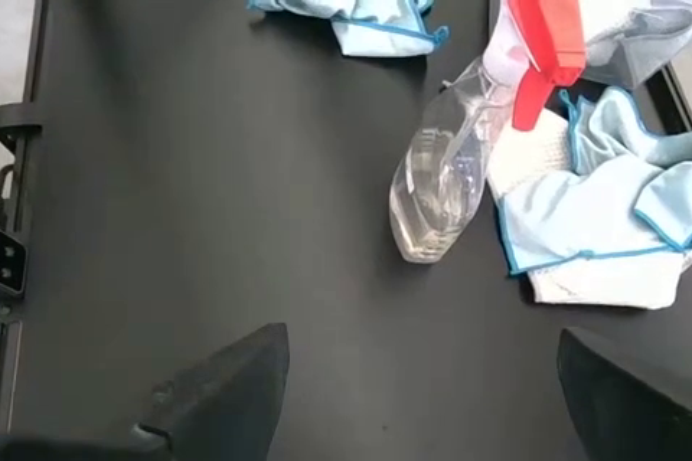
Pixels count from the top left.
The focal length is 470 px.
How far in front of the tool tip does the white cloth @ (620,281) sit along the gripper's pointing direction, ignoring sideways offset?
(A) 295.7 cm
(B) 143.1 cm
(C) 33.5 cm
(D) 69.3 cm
C
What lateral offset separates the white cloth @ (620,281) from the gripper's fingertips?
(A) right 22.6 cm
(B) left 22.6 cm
A
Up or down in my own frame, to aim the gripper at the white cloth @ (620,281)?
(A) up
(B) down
B
